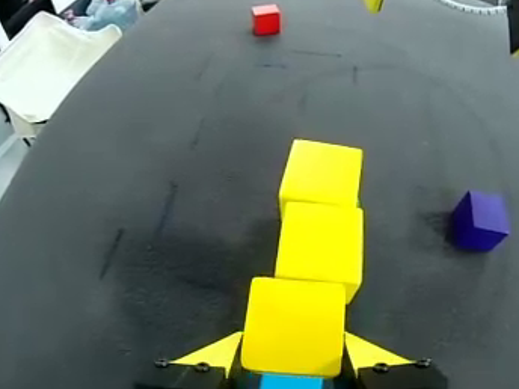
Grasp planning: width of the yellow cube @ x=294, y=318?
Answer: Roughly 0.031 m
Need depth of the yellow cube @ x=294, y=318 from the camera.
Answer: Roughly 0.097 m
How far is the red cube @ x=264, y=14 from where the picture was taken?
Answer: Roughly 0.323 m
